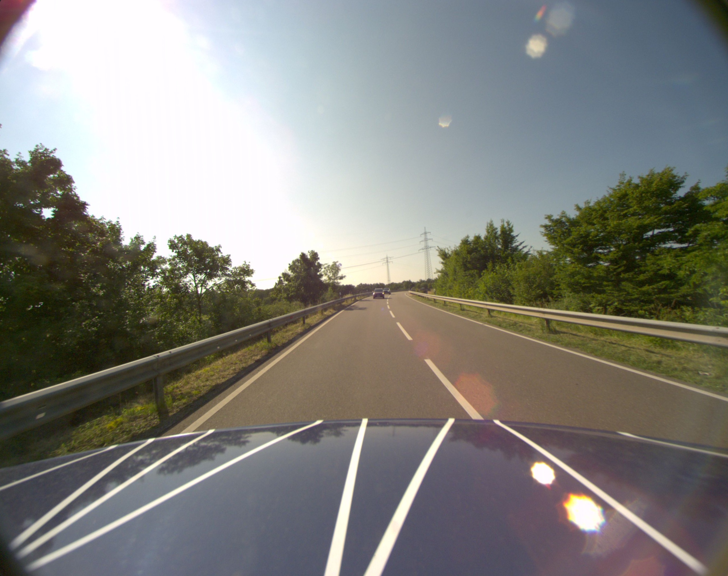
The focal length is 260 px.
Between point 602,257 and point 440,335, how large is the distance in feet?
24.2

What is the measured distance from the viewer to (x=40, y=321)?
18.7ft

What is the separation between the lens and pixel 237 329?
10575 mm

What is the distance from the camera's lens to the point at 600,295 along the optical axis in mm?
10043

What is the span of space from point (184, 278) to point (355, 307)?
536 inches

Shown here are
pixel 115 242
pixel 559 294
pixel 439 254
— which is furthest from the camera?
pixel 439 254

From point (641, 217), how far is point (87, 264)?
57.8 ft

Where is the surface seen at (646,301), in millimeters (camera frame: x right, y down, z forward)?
(8859, 318, 8064)

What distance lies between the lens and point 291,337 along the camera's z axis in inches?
361

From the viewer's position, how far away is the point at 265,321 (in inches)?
518

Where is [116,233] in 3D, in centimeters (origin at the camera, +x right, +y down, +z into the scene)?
(-678, -157, 698)

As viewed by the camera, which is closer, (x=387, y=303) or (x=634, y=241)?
(x=634, y=241)

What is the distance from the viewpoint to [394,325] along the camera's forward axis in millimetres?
11208

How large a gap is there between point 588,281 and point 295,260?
21227mm

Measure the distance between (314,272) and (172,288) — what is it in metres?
17.2

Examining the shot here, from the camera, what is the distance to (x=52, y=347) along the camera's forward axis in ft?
15.5

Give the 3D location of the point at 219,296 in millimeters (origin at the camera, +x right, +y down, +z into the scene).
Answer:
(-6281, 245, 11031)

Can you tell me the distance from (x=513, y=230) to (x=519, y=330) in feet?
49.3

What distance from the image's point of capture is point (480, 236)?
23.4 m

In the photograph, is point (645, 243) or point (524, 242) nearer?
point (645, 243)

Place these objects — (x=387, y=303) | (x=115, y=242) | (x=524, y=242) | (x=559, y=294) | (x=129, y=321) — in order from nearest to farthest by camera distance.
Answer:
(x=129, y=321) < (x=115, y=242) < (x=559, y=294) < (x=524, y=242) < (x=387, y=303)

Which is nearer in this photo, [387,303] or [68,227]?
[68,227]

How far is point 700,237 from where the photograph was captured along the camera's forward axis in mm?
8284
